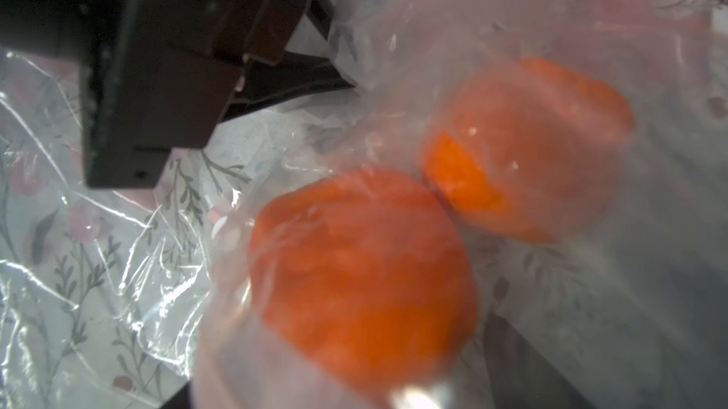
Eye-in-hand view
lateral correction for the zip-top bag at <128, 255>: left
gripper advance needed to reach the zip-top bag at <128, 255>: 5 cm
